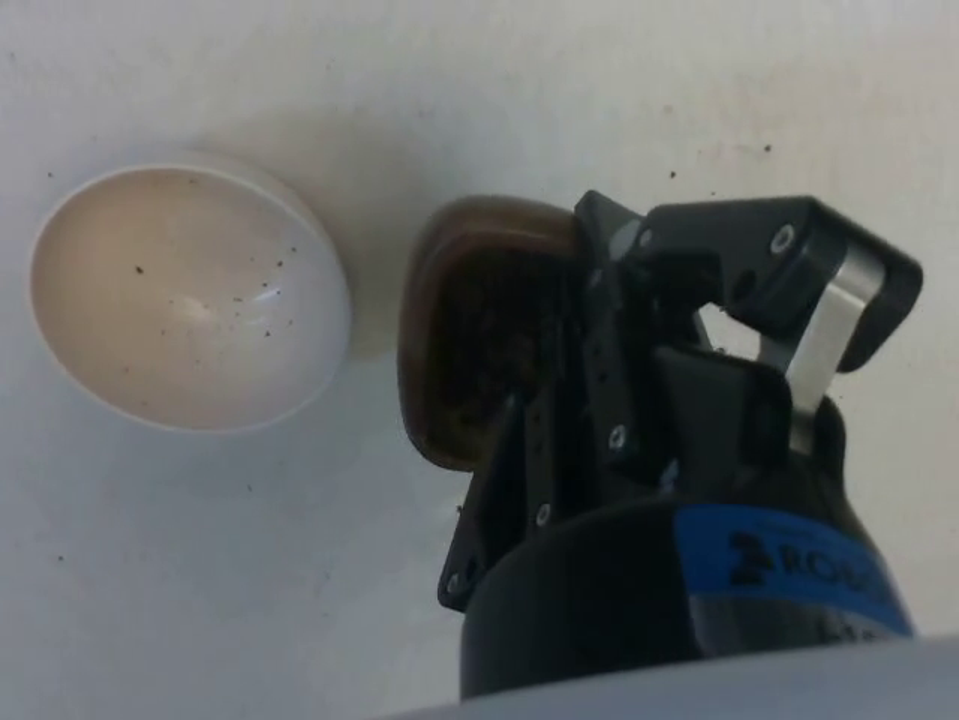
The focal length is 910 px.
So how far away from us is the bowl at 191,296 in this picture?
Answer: approx. 39.8 cm
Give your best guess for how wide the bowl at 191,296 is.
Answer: approx. 11.5 cm
